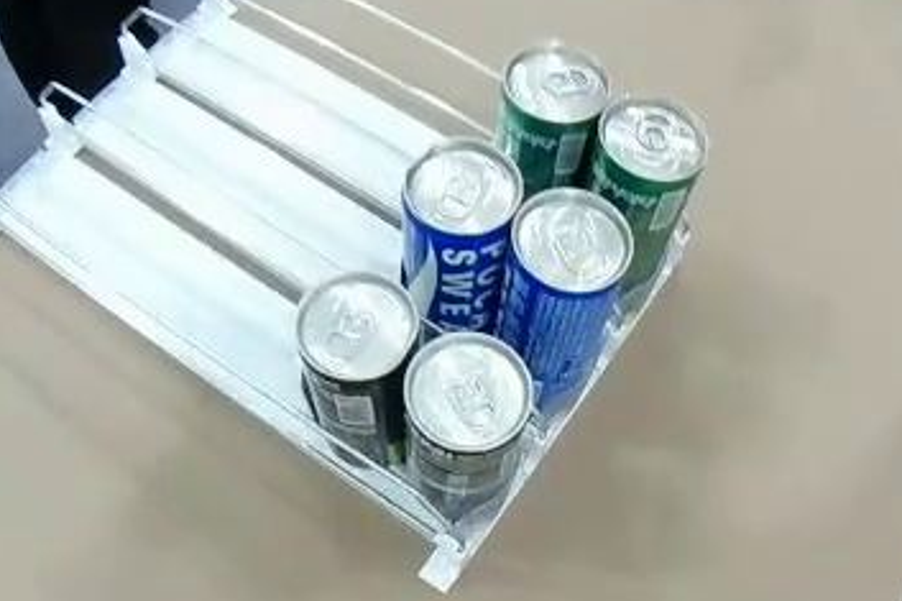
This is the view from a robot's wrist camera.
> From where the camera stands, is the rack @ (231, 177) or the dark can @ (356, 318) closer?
Closer: the dark can
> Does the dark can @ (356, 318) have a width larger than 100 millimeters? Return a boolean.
false
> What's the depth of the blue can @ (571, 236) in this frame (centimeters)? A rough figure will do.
Estimated at 38 centimeters.
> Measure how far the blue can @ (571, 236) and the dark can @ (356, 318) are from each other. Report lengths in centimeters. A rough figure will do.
roughly 10 centimeters
